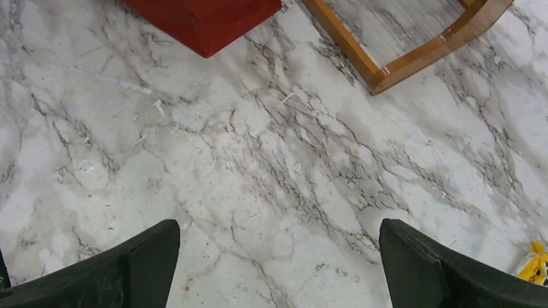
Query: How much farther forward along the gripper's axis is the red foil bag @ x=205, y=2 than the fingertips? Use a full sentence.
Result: In the gripper's forward direction, the gap from the tips to the red foil bag @ x=205, y=2 measures 26.9 cm.
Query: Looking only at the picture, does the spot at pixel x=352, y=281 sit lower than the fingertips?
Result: Yes.
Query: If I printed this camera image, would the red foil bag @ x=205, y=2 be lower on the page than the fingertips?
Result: No.
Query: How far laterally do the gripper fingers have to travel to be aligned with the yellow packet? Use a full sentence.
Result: Taken left-right from the claw, the yellow packet is located 23.8 cm right.
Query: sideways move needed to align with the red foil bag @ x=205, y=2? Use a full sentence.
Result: Seen from the wrist camera, the red foil bag @ x=205, y=2 is offset from the fingertips by 7.5 cm left.
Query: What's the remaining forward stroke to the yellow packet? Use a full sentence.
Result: In the pointing direction, the distance still to close between the jaws and the yellow packet is 6.6 cm.
